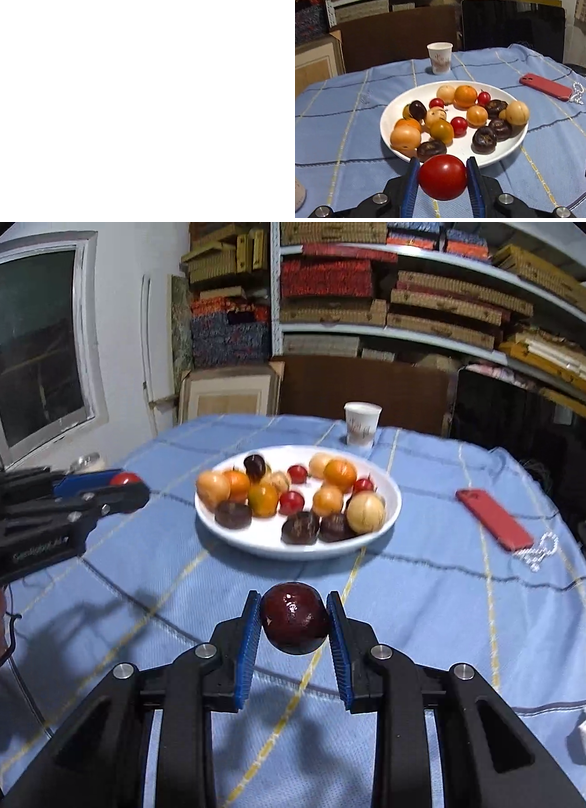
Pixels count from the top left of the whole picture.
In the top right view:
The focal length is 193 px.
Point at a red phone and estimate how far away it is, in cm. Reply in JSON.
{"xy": [545, 90], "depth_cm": 43.6}
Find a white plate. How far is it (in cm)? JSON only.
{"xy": [465, 150], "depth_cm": 29.3}
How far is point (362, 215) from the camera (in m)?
0.065
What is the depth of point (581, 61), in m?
1.361
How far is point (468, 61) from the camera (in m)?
0.614
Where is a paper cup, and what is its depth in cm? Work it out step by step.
Position in the image: (440, 57)
Edges: (430, 59), (451, 55)
Size in the image = √((451 - 430)² + (59 - 55)²) = 21 px
Actual size ≈ 5.9 cm
Distance = focal length × actual size / size in the image = 193 × 5.9 / 21 = 54.2 cm
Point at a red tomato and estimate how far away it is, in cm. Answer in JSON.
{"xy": [442, 181], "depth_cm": 10.5}
